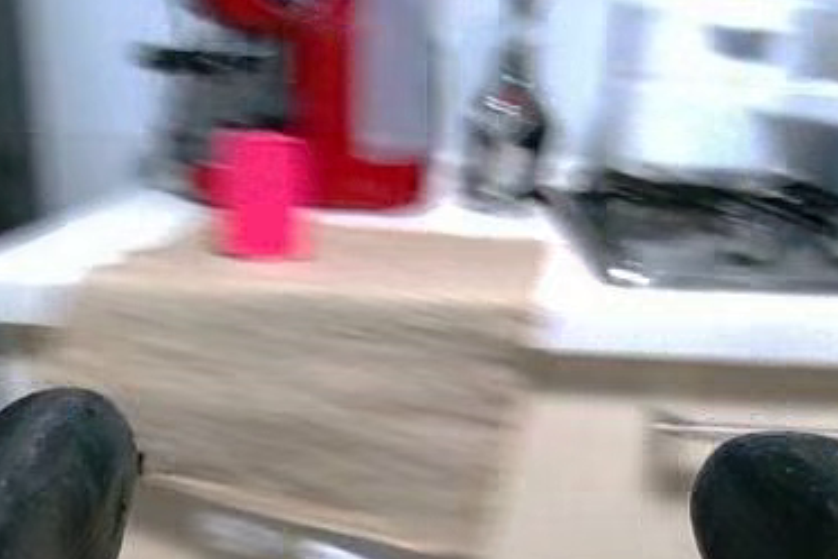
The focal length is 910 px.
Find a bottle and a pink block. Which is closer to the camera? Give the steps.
Bottle: pixel (506, 124), depth ≈ 93.1 cm
Pink block: pixel (252, 191), depth ≈ 65.8 cm
Compare the depths: 65.8 < 93.1
Closer to the camera: pink block
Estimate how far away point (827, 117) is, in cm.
79.9
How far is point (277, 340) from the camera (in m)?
0.590
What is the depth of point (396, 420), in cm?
59.9
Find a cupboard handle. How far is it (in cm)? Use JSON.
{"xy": [666, 423], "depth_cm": 60.3}
